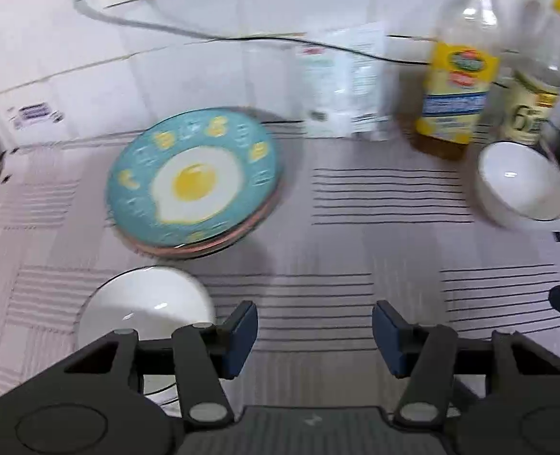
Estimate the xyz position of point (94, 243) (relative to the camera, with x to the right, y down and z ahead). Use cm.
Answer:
(-22.2, 2.0, 38.9)

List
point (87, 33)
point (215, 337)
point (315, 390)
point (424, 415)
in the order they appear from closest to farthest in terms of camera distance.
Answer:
point (424, 415) < point (215, 337) < point (315, 390) < point (87, 33)

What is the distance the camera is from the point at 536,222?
11.68 inches

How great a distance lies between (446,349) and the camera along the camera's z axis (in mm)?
80

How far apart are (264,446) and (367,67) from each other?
0.395 meters

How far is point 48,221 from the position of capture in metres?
0.416

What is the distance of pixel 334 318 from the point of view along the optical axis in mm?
320

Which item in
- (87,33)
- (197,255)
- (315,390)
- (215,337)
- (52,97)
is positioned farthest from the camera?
(52,97)

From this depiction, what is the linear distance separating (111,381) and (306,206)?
0.338 meters

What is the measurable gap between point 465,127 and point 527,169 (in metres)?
0.094

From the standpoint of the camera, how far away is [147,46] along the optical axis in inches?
15.34

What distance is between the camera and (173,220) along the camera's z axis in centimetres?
36.8

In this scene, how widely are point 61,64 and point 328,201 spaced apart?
412 mm

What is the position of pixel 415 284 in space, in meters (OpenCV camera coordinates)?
(0.132, 0.056, 0.330)

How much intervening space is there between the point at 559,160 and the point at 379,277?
426mm

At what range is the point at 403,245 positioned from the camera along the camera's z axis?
1.168 feet

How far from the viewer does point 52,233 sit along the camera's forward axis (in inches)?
15.91

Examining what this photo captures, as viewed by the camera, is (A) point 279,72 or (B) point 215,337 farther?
(A) point 279,72

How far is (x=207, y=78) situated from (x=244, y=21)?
0.317 ft

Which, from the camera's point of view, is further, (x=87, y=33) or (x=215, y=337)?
(x=87, y=33)

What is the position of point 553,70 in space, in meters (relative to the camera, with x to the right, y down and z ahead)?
(0.303, -0.178, 0.287)

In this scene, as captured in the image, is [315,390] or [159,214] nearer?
[315,390]

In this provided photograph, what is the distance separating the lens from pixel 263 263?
358 millimetres
